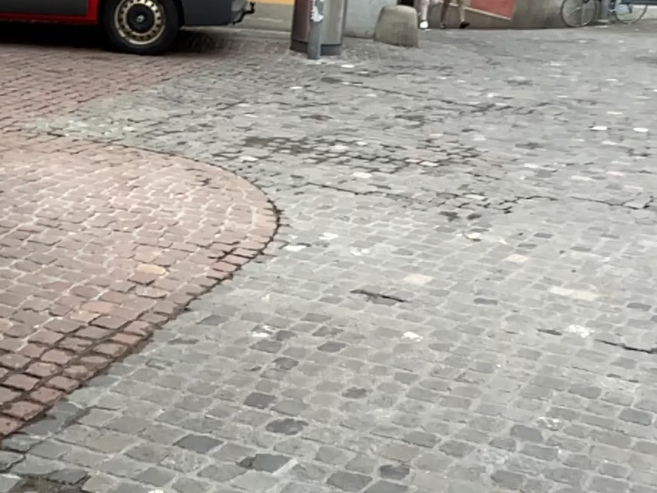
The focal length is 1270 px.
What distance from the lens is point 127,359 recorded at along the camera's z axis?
4.00 meters

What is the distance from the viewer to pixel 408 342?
167 inches

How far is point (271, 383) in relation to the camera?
3.85 m

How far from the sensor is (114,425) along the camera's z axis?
139 inches

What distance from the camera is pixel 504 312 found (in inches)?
181
